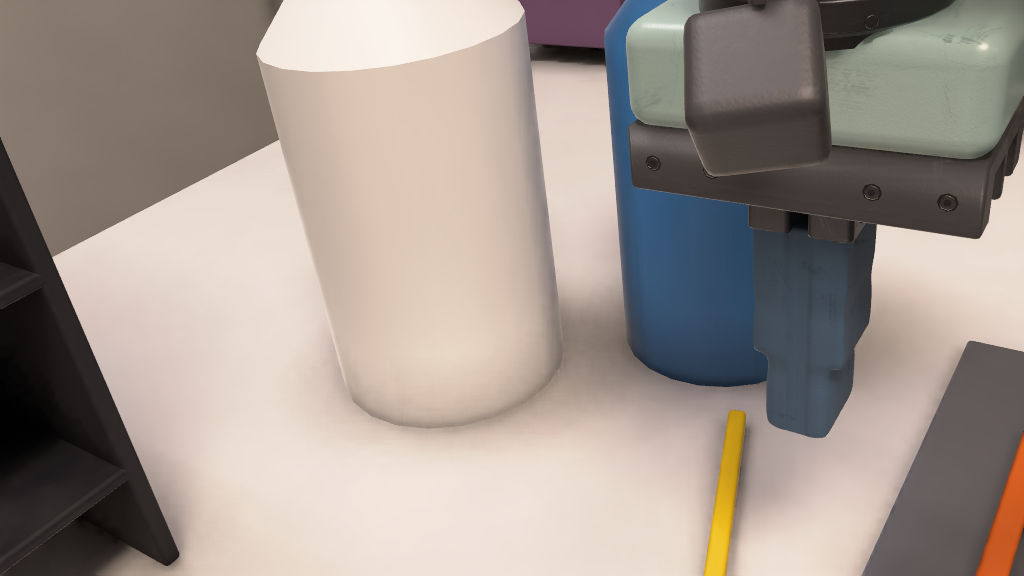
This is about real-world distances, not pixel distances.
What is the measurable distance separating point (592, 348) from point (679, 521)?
133 mm

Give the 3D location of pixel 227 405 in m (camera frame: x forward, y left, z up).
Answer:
(0.494, 0.151, -0.062)

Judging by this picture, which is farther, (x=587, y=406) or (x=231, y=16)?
(x=231, y=16)

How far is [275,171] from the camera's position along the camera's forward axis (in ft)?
2.54

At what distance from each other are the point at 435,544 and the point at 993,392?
0.843ft

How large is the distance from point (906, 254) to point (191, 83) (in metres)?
1.23

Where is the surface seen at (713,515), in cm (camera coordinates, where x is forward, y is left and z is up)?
(37.3, -8.1, -9.1)

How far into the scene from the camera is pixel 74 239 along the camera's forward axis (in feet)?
4.47

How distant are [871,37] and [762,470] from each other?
0.761ft

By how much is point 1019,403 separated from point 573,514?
0.20m

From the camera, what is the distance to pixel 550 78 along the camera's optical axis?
892 millimetres

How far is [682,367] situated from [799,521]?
10.5 cm

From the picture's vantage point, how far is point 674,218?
416 mm

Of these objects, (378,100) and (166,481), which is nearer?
(378,100)

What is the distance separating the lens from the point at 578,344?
0.50 metres

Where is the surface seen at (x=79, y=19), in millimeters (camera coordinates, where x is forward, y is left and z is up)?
(1304, 607, 377)

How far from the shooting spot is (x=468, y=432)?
449 mm

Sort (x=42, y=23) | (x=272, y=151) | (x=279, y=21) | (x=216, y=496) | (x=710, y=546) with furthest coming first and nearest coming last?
(x=42, y=23) → (x=272, y=151) → (x=216, y=496) → (x=279, y=21) → (x=710, y=546)

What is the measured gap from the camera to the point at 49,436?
0.39 meters

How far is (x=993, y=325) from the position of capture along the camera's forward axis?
47.0cm

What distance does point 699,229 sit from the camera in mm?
413

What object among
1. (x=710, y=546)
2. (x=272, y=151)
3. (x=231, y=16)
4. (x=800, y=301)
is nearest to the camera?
(x=800, y=301)

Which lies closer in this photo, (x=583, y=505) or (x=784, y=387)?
(x=784, y=387)
